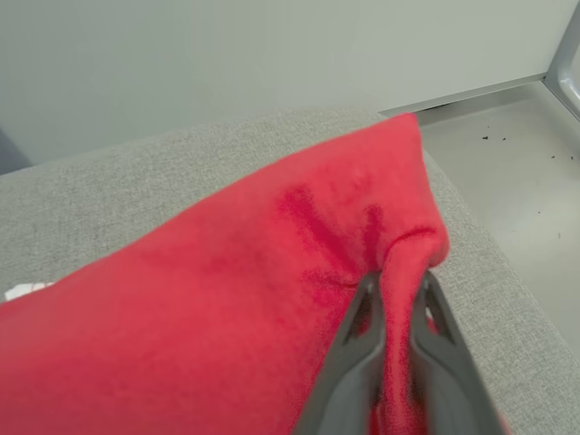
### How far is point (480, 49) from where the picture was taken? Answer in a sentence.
In this image, the depth of point (480, 49) is roughly 69.8 cm.

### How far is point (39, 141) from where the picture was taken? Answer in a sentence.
In this image, the depth of point (39, 141) is roughly 60.4 cm.

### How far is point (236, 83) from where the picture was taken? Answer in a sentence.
In this image, the depth of point (236, 83) is roughly 62.1 cm.

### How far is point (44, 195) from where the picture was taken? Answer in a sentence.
In this image, the depth of point (44, 195) is roughly 29.7 cm.

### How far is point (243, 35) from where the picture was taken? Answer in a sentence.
In this image, the depth of point (243, 35) is roughly 57.2 cm.

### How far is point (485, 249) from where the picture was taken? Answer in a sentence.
In this image, the depth of point (485, 249) is roughly 26.2 cm.

